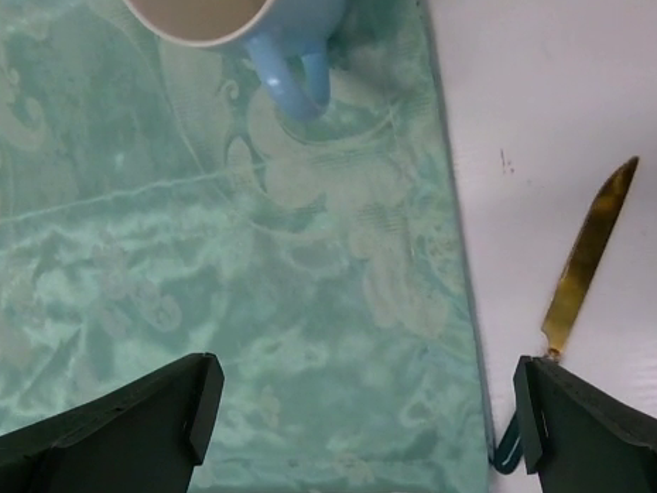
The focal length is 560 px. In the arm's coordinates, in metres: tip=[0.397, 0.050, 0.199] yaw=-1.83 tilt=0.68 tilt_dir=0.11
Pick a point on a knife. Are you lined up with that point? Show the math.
Knife: pixel (577, 276)
Going straight down, the gripper lands at: (466, 255)
Error right in the image ≈ 0.061 m
Error up in the image ≈ -0.008 m
Image right, in the arm's axes = (cos(yaw), sin(yaw)) = (cos(-1.83), sin(-1.83)) = (-0.256, -0.967)
Image up, in the arm's axes = (-sin(yaw), cos(yaw)) = (0.967, -0.256)
Move = error right * image right + error up * image up = 0.061 * (-0.256, -0.967) + (-0.008) * (0.967, -0.256) = (-0.023, -0.057) m
Goal = tip + move = (0.397, 0.050) + (-0.023, -0.057) = (0.374, -0.007) m
Length of the move = sqrt((-0.023)^2 + (-0.057)^2) = 0.061 m
Lined up (within 0.02 m)? 0.061 >= 0.02, so no
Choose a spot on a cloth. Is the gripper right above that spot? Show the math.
Cloth: pixel (127, 212)
Going straight down, the gripper lands at: (466, 255)
Error right in the image ≈ -0.225 m
Error up in the image ≈ 0.019 m
Image right, in the arm's axes = (cos(yaw), sin(yaw)) = (cos(-1.83), sin(-1.83)) = (-0.256, -0.967)
Image up, in the arm's axes = (-sin(yaw), cos(yaw)) = (0.967, -0.256)
Move = error right * image right + error up * image up = -0.225 * (-0.256, -0.967) + 0.019 * (0.967, -0.256) = (0.076, 0.213) m
Goal = tip + move = (0.397, 0.050) + (0.076, 0.213) = (0.473, 0.263) m
Length of the move = sqrt(0.076^2 + 0.213^2) = 0.226 m
Lined up (within 0.02 m)? 0.226 >= 0.02, so no
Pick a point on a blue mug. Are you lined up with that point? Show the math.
Blue mug: pixel (279, 10)
Going straight down, the gripper lands at: (466, 255)
Error right in the image ≈ -0.064 m
Error up in the image ≈ 0.111 m
Image right, in the arm's axes = (cos(yaw), sin(yaw)) = (cos(-1.83), sin(-1.83)) = (-0.256, -0.967)
Image up, in the arm's axes = (-sin(yaw), cos(yaw)) = (0.967, -0.256)
Move = error right * image right + error up * image up = -0.064 * (-0.256, -0.967) + 0.111 * (0.967, -0.256) = (0.124, 0.033) m
Goal = tip + move = (0.397, 0.050) + (0.124, 0.033) = (0.521, 0.083) m
Length of the move = sqrt(0.124^2 + 0.033^2) = 0.128 m
Lined up (within 0.02 m)? 0.128 >= 0.02, so no
